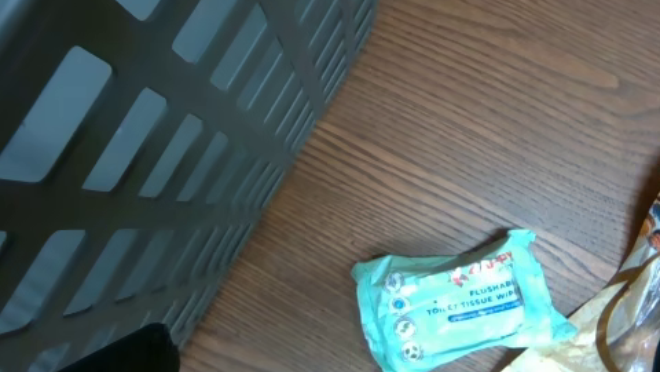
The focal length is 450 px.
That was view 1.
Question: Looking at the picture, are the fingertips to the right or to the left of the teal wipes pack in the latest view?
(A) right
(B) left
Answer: (B) left

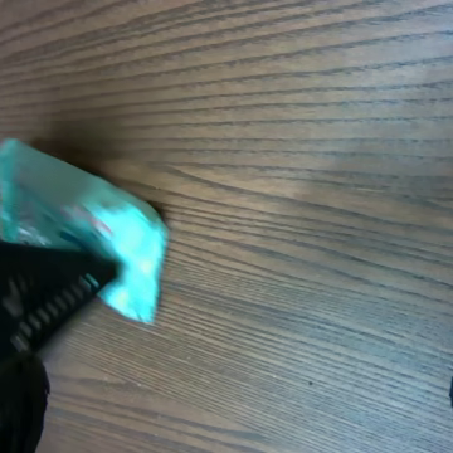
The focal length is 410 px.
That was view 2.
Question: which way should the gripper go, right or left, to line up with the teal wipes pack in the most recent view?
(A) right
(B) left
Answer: (B) left

